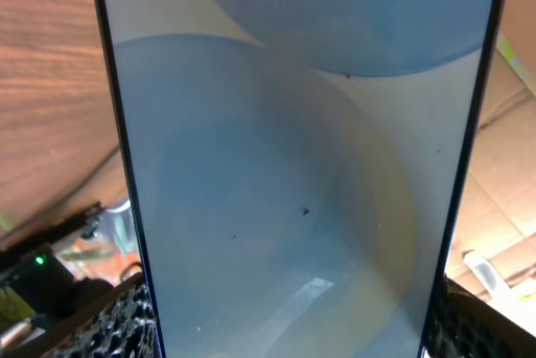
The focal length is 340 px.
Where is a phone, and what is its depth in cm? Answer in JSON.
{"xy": [298, 86], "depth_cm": 6.9}
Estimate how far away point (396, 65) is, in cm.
6.6
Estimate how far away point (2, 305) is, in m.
0.461
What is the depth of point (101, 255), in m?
0.636
